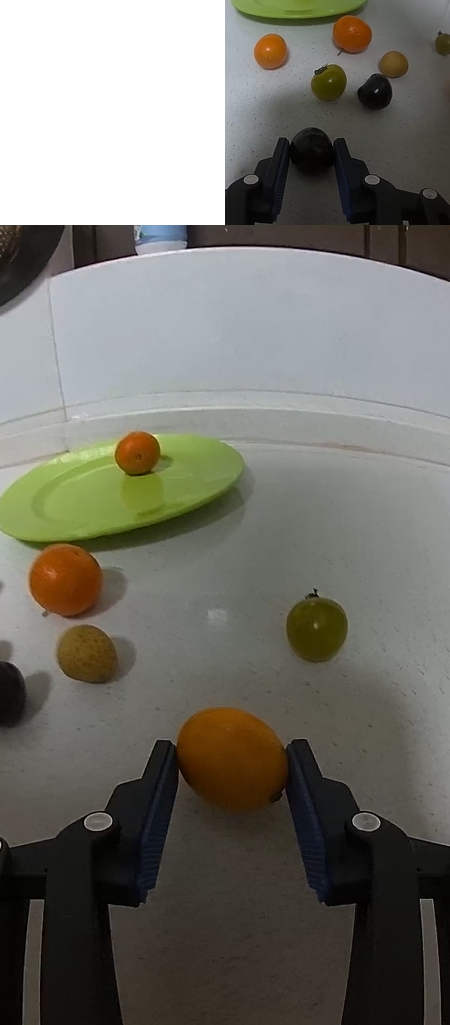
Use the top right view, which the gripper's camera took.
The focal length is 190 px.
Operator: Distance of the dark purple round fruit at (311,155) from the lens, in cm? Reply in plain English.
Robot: The range from the camera to the dark purple round fruit at (311,155) is 10.5 cm.
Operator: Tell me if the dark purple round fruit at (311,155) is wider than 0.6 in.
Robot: Yes.
